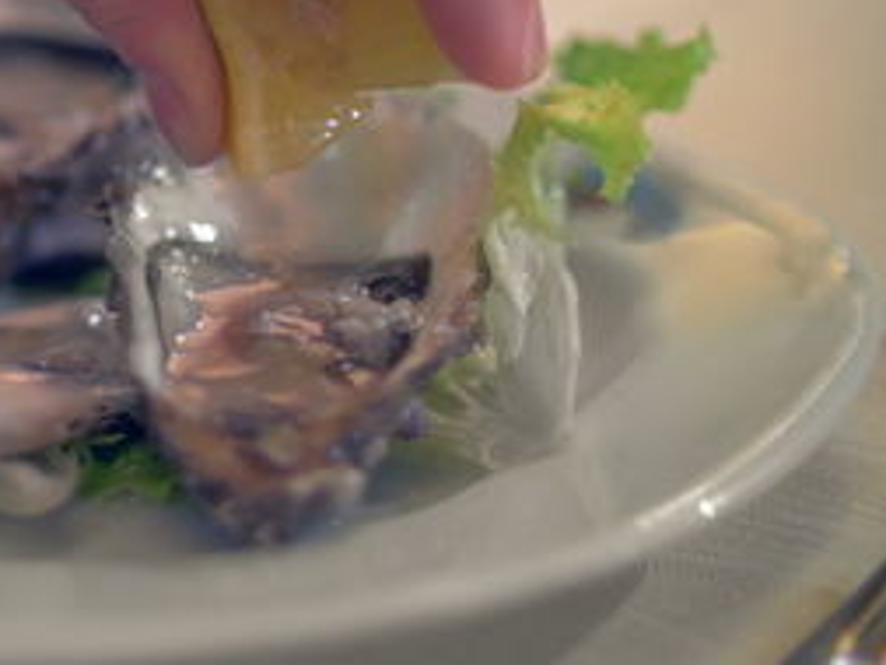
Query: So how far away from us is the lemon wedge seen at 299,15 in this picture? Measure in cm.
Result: It's about 39.7 cm away.
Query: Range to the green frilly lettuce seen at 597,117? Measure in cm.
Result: I'd say 41.4 cm.
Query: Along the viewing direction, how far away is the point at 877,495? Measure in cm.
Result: It's about 39.8 cm away.
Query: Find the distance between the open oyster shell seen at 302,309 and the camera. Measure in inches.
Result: That's 16.0 in.
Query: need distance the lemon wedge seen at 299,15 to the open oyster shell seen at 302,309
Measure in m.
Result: Straight line: 0.047 m.
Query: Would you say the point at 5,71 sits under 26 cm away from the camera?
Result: no
